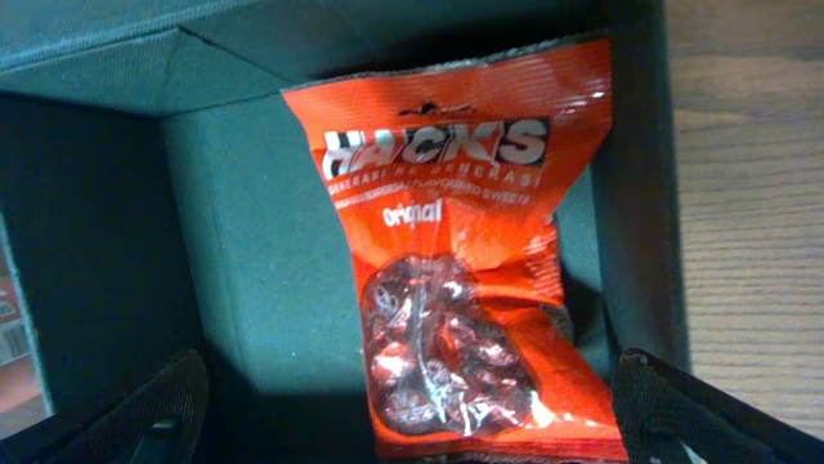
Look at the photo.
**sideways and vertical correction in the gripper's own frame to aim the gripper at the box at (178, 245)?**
Left by 11.3 centimeters, then down by 2.0 centimeters.

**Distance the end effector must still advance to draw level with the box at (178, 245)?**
About 10.9 centimeters.

